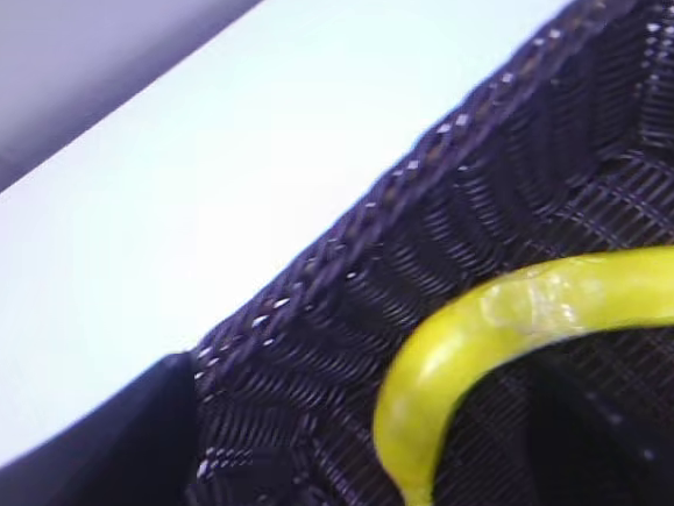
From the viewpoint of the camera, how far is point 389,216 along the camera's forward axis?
7.72 inches

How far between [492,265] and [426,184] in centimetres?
9.6

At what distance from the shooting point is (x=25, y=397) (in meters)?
0.346

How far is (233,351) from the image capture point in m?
0.204

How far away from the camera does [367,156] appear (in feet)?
1.040

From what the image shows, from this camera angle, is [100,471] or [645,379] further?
[645,379]

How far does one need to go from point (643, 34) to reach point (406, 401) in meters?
0.174

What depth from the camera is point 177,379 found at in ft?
0.353

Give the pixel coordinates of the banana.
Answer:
(497, 329)

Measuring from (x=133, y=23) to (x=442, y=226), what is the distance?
10.91 inches

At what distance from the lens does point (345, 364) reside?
0.267m

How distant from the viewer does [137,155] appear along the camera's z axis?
361 mm

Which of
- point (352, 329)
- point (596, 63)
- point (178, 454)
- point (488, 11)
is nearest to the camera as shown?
point (178, 454)

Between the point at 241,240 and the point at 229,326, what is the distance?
0.128 meters

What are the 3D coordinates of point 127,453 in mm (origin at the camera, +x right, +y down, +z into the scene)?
(-32, 31, 89)

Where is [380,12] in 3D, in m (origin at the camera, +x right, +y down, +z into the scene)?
(0.025, -0.141, 0.333)

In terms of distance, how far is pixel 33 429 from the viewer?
340mm

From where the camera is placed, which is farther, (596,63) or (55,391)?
(55,391)
